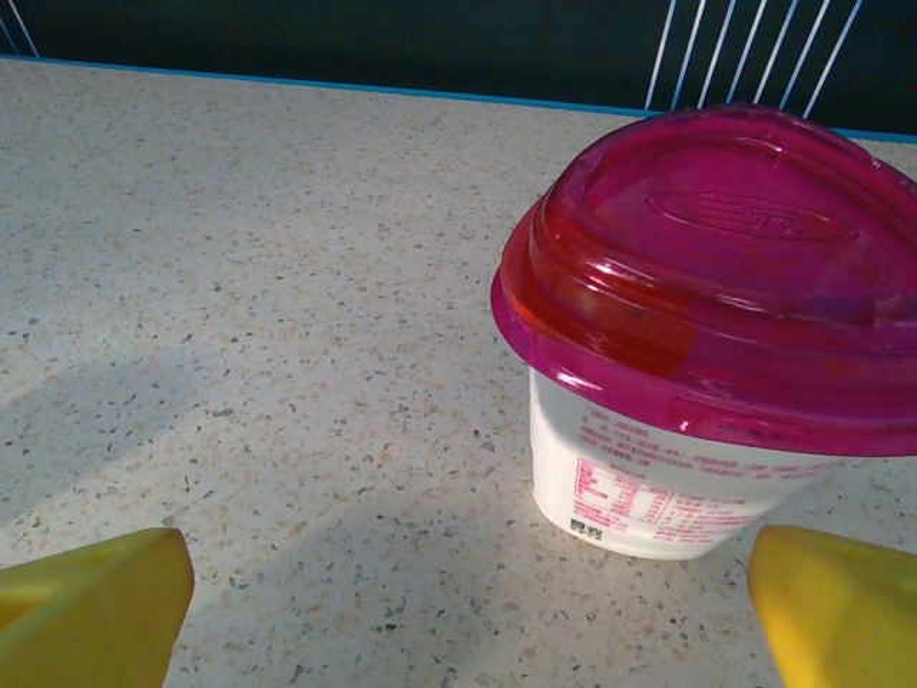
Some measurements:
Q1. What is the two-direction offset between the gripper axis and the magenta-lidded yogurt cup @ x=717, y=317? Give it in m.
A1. The gripper should go 0.043 m right and 0.034 m up.

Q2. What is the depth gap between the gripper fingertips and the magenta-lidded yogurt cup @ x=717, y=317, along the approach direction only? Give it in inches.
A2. 0.9 in.

